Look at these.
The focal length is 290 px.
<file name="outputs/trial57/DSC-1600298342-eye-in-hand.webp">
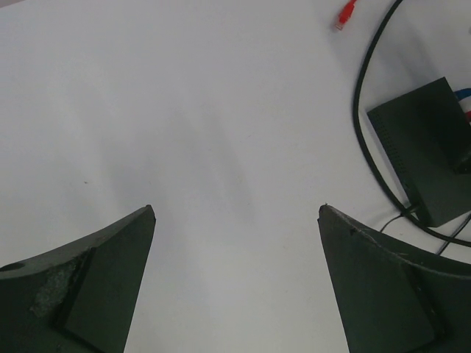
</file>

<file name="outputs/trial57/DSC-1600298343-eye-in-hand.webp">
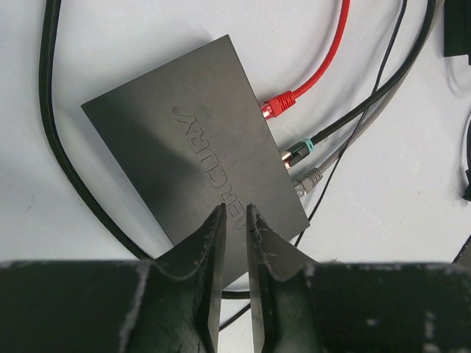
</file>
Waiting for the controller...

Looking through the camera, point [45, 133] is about 6.7 inches away.
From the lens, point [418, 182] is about 12.3 inches away.
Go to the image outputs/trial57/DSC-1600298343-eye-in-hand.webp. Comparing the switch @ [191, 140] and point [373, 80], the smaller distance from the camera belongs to the switch @ [191, 140].
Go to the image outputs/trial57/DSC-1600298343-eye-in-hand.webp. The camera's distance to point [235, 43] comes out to 8.1 inches.
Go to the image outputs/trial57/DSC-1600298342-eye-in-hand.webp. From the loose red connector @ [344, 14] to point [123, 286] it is 15.6 inches.
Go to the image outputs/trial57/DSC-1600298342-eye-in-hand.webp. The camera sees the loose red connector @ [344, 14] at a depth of 14.2 inches.
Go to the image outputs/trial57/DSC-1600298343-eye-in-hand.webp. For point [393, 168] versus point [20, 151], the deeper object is point [393, 168].
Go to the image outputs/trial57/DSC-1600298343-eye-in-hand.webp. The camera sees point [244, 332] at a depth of 10.2 inches.
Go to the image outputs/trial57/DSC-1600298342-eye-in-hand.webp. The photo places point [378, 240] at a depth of 3.8 inches.
